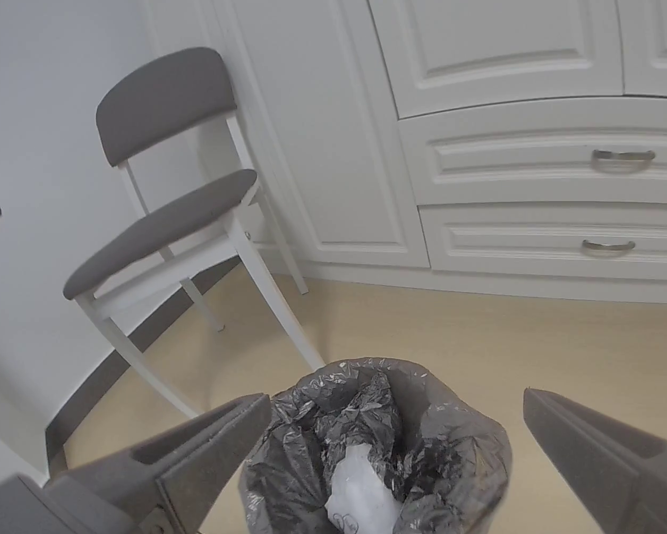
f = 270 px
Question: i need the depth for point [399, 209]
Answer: 60.7cm.

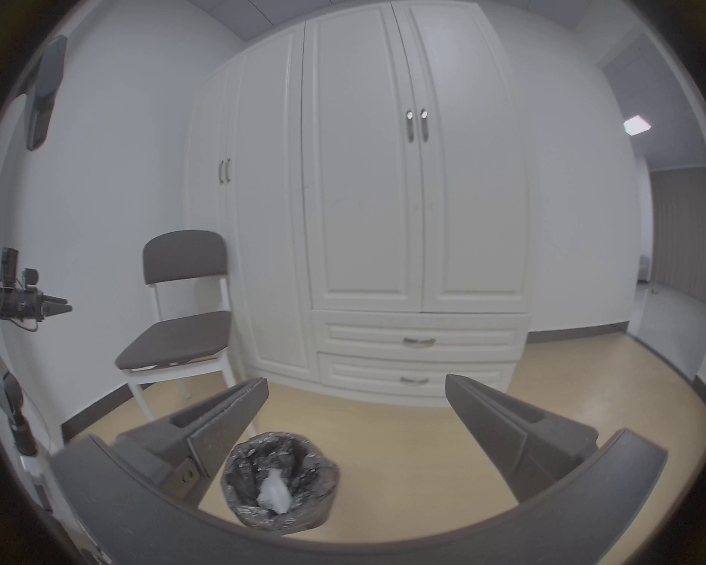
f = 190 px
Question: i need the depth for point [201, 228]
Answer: 80.9cm.

